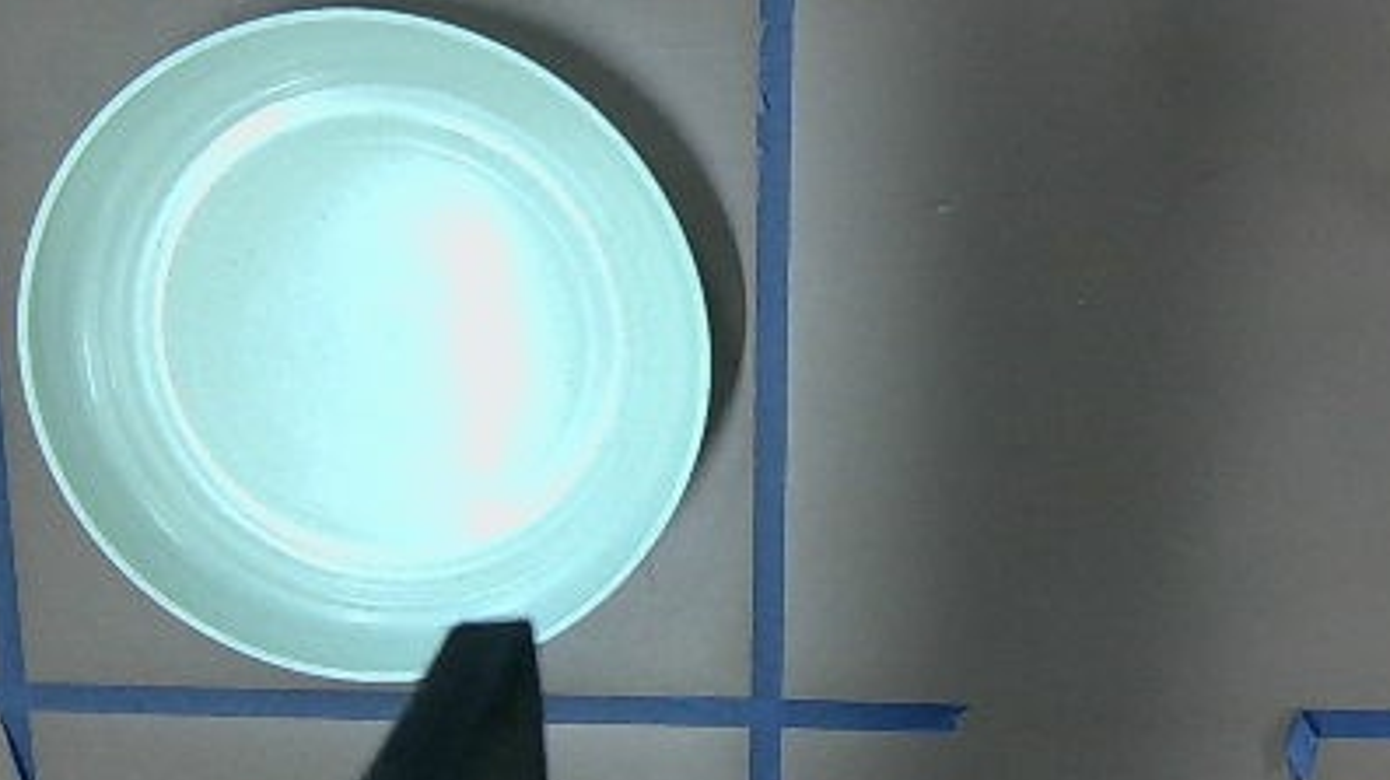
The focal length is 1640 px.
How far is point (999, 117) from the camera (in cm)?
48.1
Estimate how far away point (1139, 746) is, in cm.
52.1
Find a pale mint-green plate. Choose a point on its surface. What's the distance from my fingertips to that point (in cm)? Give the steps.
Where the fingertips would meet: pixel (1028, 667), depth ≈ 15.9 cm
Pale mint-green plate: pixel (365, 344), depth ≈ 49.0 cm
Forward = object depth - fingertip depth = 49.0 - 15.9 = 33.1 cm
Right of the fingertips ≈ -17.4 cm
Down from the fingertips ≈ -1.6 cm
Distance = √(forward² + right² + down²) = √(33.1² + (-17.4)² + (-1.6)²) = 37.4 cm
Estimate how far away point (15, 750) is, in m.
0.522
